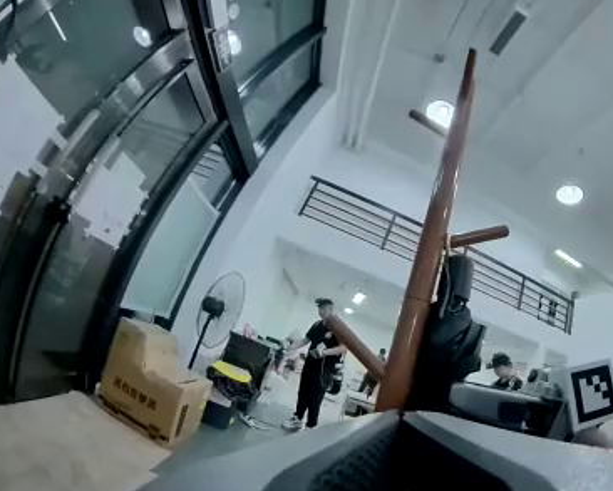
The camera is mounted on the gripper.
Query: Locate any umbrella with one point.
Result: Umbrella not visible.
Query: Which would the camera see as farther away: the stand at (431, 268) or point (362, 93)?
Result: point (362, 93)
